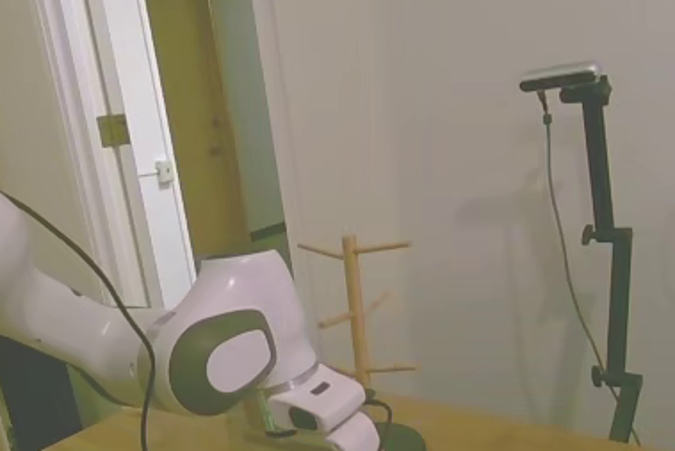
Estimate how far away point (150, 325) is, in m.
0.626
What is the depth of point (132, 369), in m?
0.619
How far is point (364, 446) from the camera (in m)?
0.659
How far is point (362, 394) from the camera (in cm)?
67.6
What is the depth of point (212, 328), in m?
0.594
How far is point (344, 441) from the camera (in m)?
0.647
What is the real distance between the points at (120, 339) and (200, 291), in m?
0.090
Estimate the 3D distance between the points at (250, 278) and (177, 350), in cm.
10.0
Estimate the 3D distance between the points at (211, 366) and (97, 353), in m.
0.132
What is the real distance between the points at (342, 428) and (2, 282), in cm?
32.6
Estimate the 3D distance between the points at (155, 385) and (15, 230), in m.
0.185
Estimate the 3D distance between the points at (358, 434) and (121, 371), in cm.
22.6
